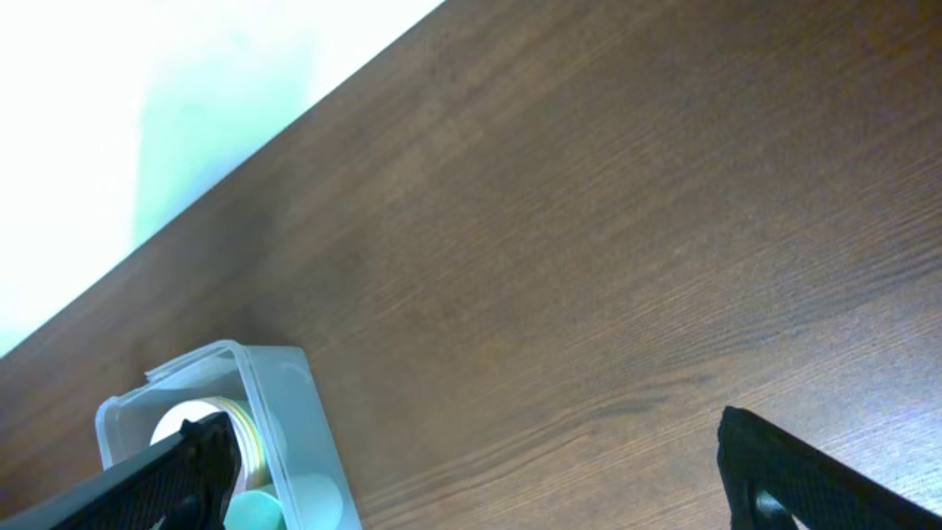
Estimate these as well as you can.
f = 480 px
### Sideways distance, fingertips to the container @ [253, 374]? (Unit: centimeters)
17.7 to the left

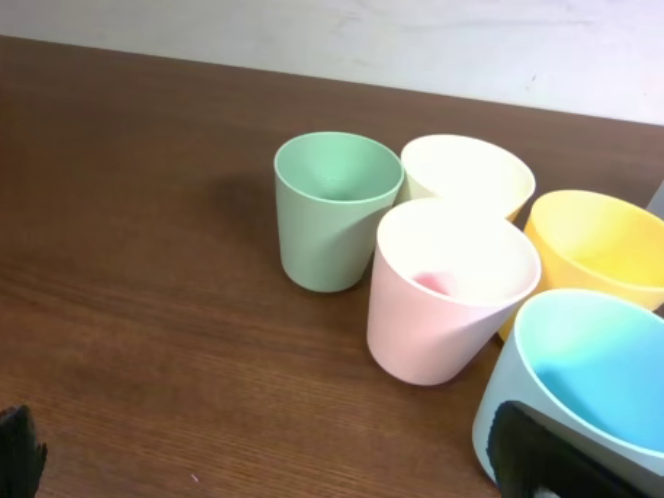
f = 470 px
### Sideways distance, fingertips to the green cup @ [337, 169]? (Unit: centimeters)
4.4 to the right

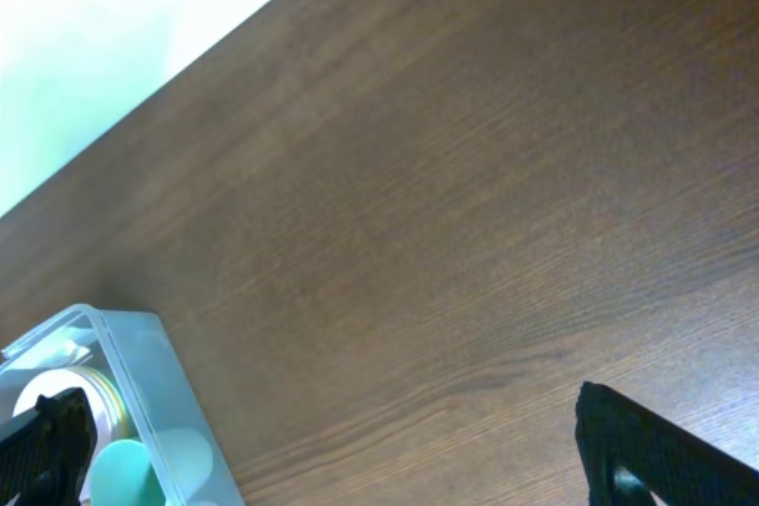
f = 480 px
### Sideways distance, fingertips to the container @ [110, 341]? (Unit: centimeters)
18.0 to the left

